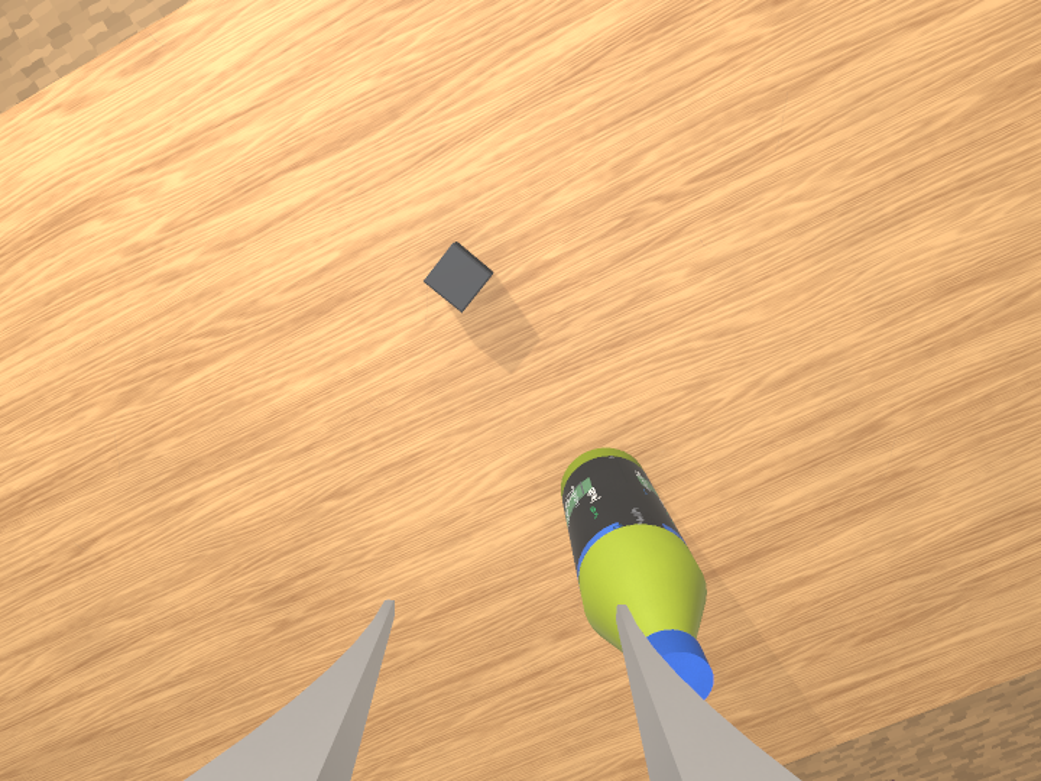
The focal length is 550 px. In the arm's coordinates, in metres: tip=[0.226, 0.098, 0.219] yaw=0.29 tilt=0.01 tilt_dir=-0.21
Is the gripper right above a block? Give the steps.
Block: at (459, 276)
Spot straight below the gripper: (507, 392)
Gap right in the picture ≈ -0.031 m
Gap up in the picture ≈ 0.077 m
Picture right, in the arm's axes = (cos(yaw), sin(yaw)) = (cos(0.29), sin(0.29)) = (0.958, 0.286)
Picture up, in the arm's axes = (-sin(yaw), cos(yaw)) = (-0.286, 0.958)
Move = gap right × picture right + gap up × picture up = -0.031 × (0.958, 0.286) + 0.077 × (-0.286, 0.958) = (-0.052, 0.065) m
Goal = tip + move = (0.226, 0.098) + (-0.052, 0.065) = (0.174, 0.163) m
Distance to move = √((-0.052)² + 0.065²) = 0.083 m
Lined up (within 0.02 m)? 0.083 ≥ 0.02, so no
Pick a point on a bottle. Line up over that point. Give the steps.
Bottle: at (635, 560)
Spot straight below the gripper: (507, 392)
Gap right in the picture ≈ 0.062 m
Gap up in the picture ≈ -0.045 m
Picture right, in the arm's axes = (cos(yaw), sin(yaw)) = (cos(0.29), sin(0.29)) = (0.958, 0.286)
Picture up, in the arm's axes = (-sin(yaw), cos(yaw)) = (-0.286, 0.958)
Move = gap right × picture right + gap up × picture up = 0.062 × (0.958, 0.286) + (-0.045) × (-0.286, 0.958) = (0.072, -0.025) m
Goal = tip + move = (0.226, 0.098) + (0.072, -0.025) = (0.298, 0.073) m
Distance to move = √(0.072² + (-0.025)²) = 0.076 m
Already lined up (within 0.02 m)? 0.076 ≥ 0.02, so no
